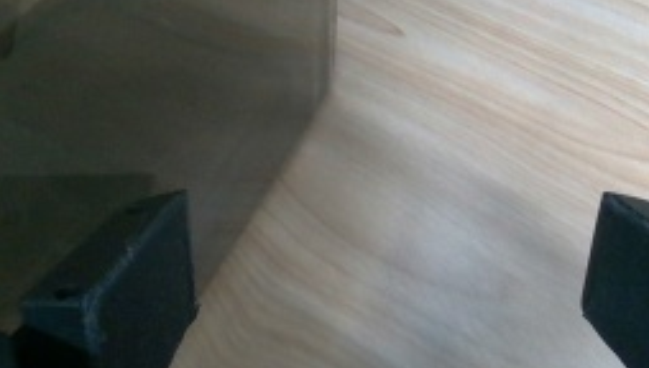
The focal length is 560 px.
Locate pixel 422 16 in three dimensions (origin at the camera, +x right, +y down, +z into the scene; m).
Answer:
(0.034, -0.057, 0.192)

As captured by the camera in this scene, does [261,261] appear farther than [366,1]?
No

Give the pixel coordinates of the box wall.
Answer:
(49, 75)

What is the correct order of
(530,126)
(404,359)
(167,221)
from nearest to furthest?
(167,221), (404,359), (530,126)

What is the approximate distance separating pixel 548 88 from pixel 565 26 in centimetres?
2.8

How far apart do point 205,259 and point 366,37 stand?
0.092 metres

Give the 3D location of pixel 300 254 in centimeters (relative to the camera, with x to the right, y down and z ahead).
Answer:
(-0.6, 1.9, 15.0)

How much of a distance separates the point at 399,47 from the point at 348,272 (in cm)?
8.1

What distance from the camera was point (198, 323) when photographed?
0.143 m

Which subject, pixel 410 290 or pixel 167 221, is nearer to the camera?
pixel 167 221

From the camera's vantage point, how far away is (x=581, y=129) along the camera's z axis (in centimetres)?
16.3

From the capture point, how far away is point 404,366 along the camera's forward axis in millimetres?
133

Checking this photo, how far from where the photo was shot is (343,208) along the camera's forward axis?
156 mm

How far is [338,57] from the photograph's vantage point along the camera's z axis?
185 millimetres

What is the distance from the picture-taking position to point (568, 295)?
138 millimetres

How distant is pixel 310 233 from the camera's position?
15.3 centimetres

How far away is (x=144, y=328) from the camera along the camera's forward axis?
0.257ft
